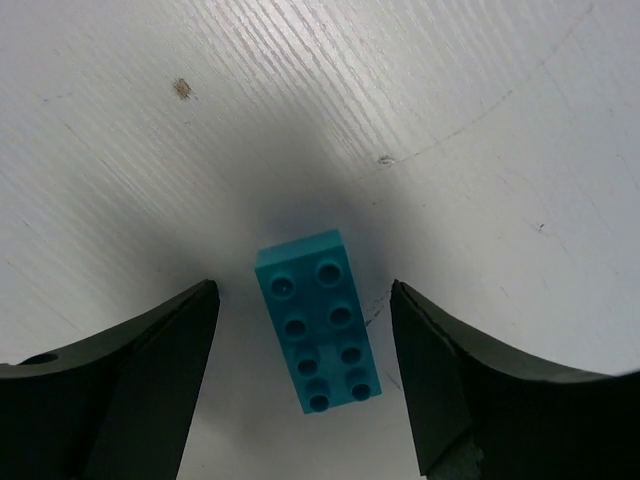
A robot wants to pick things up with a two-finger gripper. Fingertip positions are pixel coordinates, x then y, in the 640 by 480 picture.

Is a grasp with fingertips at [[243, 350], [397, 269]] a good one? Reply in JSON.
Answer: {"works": true}

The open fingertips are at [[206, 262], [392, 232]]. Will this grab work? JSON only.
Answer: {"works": true}

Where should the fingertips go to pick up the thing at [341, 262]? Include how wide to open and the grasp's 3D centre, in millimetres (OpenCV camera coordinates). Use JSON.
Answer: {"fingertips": [[253, 335], [387, 298]], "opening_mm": 54, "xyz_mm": [0, 28, 153]}

